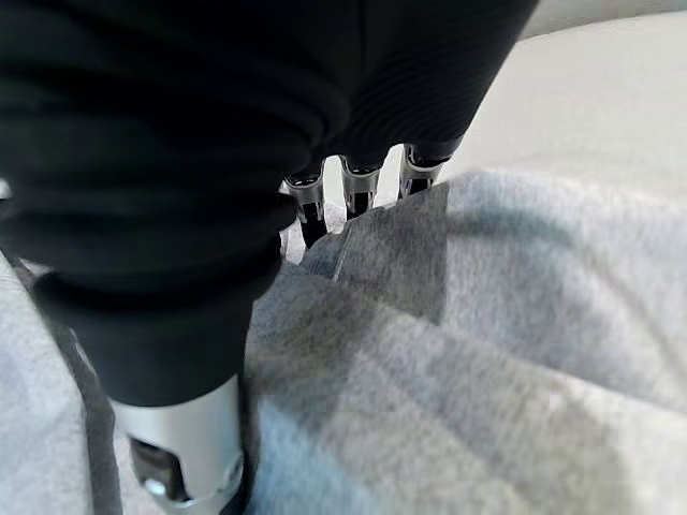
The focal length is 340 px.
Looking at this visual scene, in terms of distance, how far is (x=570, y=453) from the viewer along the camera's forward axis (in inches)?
2.98

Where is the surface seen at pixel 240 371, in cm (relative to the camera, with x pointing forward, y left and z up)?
(7.9, 2.0, -2.3)

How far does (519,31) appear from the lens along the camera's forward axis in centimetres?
6.7

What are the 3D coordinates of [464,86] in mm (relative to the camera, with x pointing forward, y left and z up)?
(79, -32, 43)

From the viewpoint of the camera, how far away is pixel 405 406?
0.093 m

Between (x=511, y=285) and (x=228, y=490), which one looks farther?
(x=511, y=285)

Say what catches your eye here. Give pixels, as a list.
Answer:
- cloth (483, 323)

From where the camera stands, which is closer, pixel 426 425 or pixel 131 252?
pixel 131 252

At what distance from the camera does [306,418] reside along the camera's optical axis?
0.091 meters

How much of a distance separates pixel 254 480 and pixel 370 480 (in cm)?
3.1

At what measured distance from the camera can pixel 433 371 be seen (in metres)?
0.097

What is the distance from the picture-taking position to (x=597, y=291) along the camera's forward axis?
0.095 meters

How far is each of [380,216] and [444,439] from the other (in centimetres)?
7.5

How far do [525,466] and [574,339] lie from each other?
0.132 feet

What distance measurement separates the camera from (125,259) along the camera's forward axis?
49mm

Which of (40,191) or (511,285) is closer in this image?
(40,191)

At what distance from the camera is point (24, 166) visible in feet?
0.142

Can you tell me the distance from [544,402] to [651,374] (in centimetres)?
2.9
